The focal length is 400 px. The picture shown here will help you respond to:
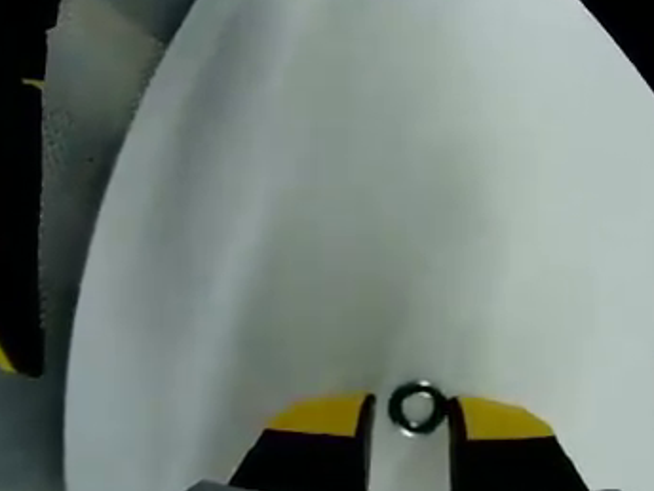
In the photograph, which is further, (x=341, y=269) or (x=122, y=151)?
(x=122, y=151)

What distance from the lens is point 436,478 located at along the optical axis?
0.116 m

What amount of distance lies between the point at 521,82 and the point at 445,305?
8.7 cm

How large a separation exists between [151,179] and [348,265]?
85 millimetres

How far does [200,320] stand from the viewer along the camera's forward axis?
0.449 ft

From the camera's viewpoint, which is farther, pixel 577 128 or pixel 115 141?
pixel 115 141

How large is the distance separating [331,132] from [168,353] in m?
0.099

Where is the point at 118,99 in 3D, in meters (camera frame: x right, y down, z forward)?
(-0.099, -0.064, 0.161)

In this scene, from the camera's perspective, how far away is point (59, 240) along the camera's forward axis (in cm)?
15.4

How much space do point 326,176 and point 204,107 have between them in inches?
2.31

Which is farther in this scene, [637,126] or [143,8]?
[143,8]

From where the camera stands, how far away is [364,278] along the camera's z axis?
129 millimetres

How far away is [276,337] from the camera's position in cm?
13.1

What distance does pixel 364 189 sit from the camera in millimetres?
133

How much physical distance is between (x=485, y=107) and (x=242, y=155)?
8.9 centimetres

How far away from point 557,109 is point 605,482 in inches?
5.66

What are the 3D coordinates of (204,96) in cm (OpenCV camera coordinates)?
(-5.1, -5.8, 14.9)

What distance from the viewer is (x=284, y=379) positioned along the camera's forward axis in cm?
12.9

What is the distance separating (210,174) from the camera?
143mm

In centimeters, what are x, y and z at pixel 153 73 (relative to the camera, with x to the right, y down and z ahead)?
(-8.3, -7.6, 16.1)

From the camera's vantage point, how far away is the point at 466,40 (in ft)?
0.439
